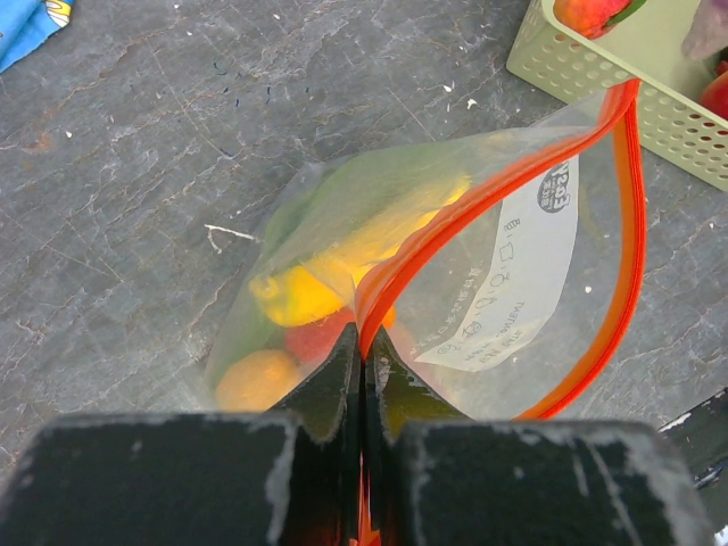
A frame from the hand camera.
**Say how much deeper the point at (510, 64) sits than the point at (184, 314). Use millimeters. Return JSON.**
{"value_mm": 55}

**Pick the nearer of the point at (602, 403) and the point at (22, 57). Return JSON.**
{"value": "point at (22, 57)"}

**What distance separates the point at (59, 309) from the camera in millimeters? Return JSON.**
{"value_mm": 327}

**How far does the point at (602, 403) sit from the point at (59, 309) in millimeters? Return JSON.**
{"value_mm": 462}

